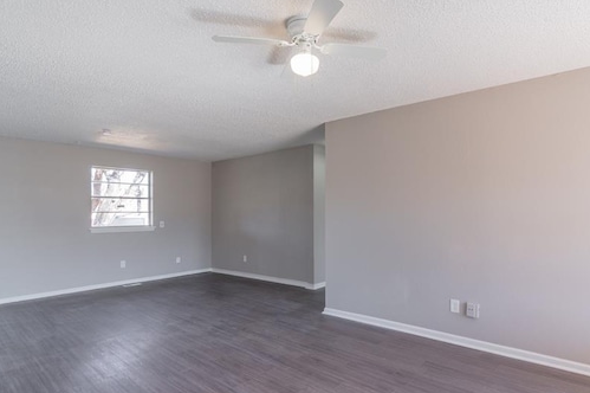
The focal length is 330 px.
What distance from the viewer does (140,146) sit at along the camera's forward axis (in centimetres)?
579

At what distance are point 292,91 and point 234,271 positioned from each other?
478 centimetres

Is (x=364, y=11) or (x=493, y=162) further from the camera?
(x=493, y=162)

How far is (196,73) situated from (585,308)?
12.1 ft

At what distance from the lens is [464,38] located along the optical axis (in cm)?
218

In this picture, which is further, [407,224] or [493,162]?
[407,224]

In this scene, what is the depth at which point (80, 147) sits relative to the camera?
579cm

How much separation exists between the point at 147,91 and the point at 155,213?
396cm

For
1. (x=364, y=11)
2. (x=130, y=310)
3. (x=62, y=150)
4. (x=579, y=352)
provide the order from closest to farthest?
1. (x=364, y=11)
2. (x=579, y=352)
3. (x=130, y=310)
4. (x=62, y=150)

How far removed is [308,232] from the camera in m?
5.67

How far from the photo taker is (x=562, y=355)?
101 inches

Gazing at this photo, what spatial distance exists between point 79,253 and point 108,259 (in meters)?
0.46

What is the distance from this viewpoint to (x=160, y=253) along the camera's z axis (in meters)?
6.76

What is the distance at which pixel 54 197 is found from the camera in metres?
5.50

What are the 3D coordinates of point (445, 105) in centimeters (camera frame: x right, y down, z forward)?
(151, -90, 326)

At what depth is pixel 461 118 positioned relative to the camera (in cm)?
316

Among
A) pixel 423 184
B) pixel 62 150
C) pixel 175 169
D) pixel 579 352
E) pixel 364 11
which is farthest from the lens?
pixel 175 169

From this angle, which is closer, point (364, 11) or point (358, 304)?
point (364, 11)

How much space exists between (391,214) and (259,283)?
131 inches

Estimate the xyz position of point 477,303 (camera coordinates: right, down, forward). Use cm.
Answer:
(171, 101, 300)

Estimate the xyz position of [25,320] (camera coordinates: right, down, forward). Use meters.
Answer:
(-3.29, 1.52, 4.16)

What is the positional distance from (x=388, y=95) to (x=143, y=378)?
3.28 metres

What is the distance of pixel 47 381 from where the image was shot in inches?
102
